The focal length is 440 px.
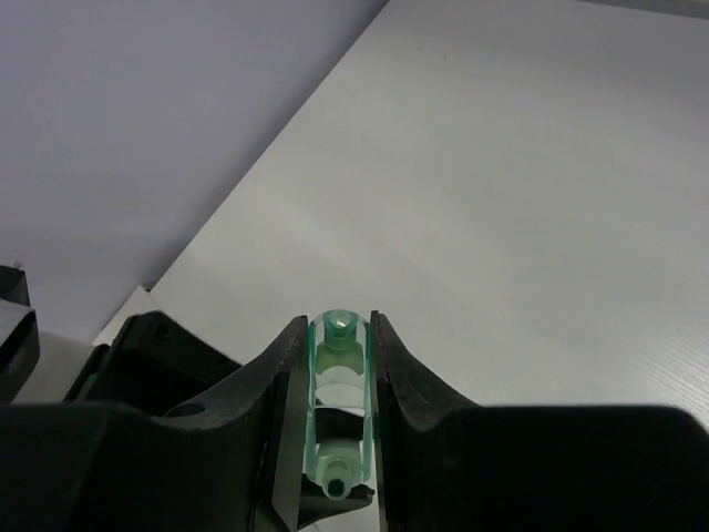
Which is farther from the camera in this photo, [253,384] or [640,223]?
[640,223]

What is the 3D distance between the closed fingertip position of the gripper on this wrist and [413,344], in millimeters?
342

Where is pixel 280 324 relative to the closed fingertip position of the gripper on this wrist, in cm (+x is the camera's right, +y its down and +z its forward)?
(-9.3, 5.2, 41.7)

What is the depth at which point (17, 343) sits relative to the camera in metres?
0.16

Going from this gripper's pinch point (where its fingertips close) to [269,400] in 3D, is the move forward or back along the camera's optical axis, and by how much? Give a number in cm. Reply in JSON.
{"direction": "back", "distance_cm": 6.5}

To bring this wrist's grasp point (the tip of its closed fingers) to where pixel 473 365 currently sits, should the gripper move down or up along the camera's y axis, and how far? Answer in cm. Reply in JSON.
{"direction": "down", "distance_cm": 7.8}

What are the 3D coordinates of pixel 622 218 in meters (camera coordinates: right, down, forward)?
(0.268, -0.051, 0.438)

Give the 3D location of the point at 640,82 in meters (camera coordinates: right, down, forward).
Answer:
(0.321, -0.210, 0.488)

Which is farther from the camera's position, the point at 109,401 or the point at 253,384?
the point at 109,401

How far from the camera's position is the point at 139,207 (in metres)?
0.66

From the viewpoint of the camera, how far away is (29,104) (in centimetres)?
50.8

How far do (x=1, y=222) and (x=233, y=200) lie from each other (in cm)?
30.1

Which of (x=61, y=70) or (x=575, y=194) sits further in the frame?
(x=61, y=70)

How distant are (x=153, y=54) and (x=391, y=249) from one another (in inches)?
15.82

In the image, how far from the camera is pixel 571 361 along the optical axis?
0.41 metres

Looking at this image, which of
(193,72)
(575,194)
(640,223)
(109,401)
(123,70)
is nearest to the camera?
(109,401)

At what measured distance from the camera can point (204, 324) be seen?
0.62 metres

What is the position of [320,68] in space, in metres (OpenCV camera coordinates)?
(-0.061, -0.343, 0.743)

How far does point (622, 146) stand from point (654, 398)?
0.26 meters

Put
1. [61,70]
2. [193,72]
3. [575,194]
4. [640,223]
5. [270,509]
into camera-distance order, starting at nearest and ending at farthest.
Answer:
[270,509]
[640,223]
[575,194]
[61,70]
[193,72]

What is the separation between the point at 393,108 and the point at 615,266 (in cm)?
37.2

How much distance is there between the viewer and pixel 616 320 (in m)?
0.40

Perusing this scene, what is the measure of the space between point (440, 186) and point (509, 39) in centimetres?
24.2

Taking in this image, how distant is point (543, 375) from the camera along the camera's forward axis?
0.41 meters

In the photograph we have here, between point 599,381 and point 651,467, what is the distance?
1.374 ft

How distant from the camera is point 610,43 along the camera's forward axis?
1.721 feet

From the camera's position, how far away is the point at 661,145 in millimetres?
450
